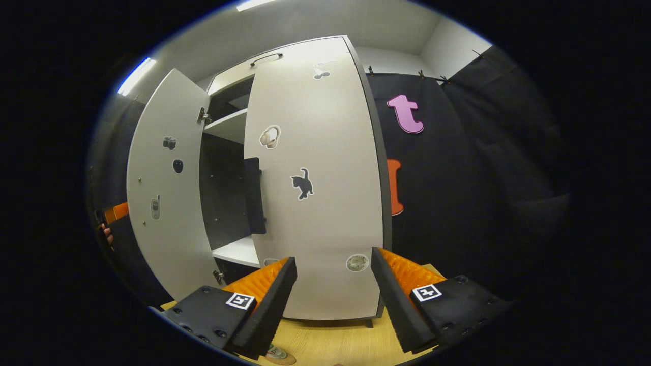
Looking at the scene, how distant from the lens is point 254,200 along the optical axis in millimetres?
267

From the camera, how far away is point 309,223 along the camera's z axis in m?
0.289

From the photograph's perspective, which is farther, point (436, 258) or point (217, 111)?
point (436, 258)

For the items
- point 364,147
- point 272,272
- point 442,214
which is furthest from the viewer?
point 442,214

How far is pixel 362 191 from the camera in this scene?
27.3cm

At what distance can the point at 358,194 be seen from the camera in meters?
0.274

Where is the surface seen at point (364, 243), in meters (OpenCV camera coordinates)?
(0.070, 0.117, 0.274)

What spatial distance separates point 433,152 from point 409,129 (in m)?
0.198

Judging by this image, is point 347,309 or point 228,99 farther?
point 228,99

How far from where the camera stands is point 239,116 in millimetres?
373

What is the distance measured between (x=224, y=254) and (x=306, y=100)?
1.688ft

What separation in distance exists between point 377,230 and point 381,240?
24 mm

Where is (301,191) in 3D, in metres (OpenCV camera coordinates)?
(-0.044, 0.009, 0.289)

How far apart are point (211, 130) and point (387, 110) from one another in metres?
0.857

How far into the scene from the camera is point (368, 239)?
27.3 cm

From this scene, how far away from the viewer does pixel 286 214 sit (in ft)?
0.969

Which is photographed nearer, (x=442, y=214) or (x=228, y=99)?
(x=228, y=99)

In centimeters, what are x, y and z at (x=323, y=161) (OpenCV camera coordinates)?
(-0.6, -5.0, 28.2)

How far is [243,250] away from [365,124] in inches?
20.52

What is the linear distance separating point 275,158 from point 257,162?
0.041 meters

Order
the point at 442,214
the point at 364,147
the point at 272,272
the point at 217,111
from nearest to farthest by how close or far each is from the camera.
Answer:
1. the point at 272,272
2. the point at 364,147
3. the point at 217,111
4. the point at 442,214

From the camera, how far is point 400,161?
0.771 m

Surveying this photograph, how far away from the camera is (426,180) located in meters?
0.743
